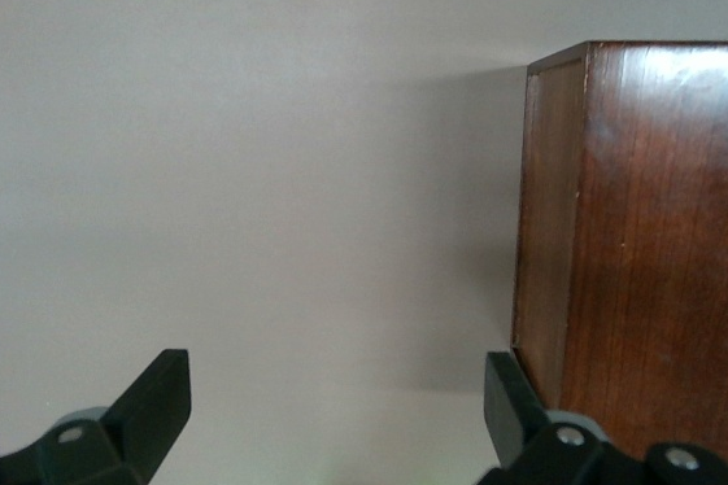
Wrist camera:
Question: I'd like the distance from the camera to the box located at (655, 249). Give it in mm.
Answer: 379 millimetres

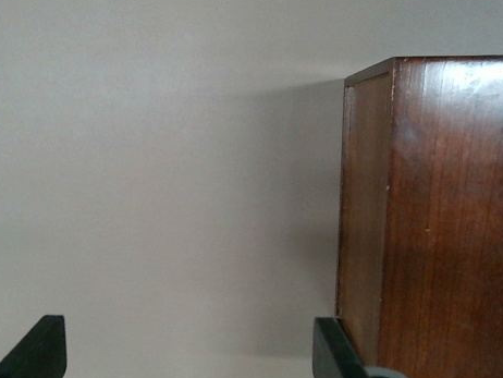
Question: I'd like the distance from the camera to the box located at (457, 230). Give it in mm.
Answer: 372 millimetres

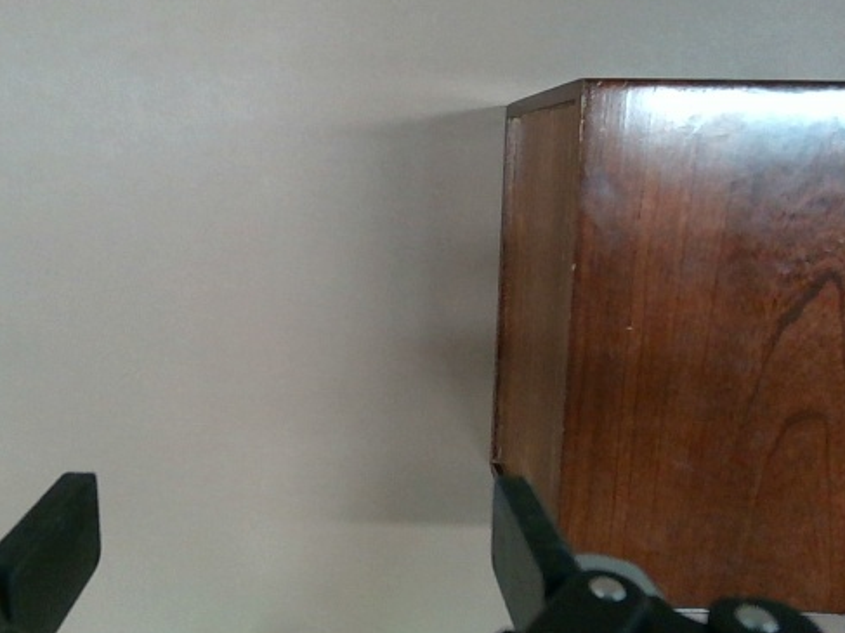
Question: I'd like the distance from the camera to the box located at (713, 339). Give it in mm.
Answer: 415 millimetres

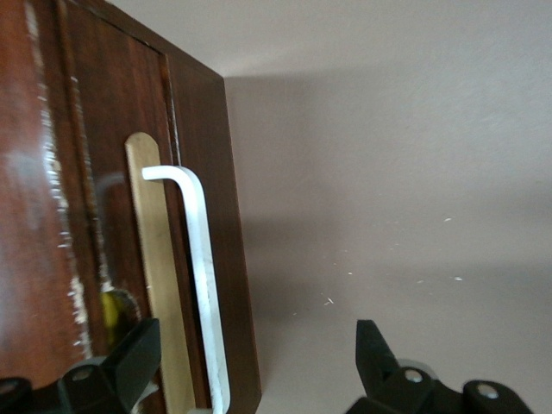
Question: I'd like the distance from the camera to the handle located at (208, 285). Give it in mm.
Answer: 198 millimetres

